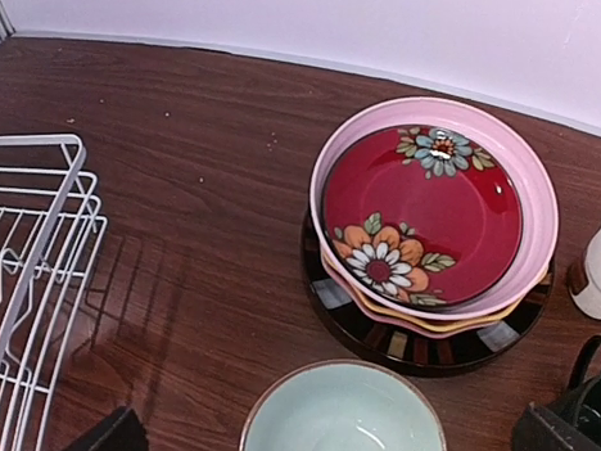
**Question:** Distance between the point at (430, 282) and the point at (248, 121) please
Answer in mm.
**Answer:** 283

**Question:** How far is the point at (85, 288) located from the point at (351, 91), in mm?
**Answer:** 365

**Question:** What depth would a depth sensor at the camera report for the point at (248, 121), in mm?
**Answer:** 482

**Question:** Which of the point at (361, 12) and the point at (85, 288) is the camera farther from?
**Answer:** point at (361, 12)

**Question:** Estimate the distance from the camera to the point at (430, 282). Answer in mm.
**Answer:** 303

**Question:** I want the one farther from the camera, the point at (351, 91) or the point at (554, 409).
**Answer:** point at (351, 91)

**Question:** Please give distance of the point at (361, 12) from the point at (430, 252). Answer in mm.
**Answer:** 321

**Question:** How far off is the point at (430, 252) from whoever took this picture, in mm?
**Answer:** 316

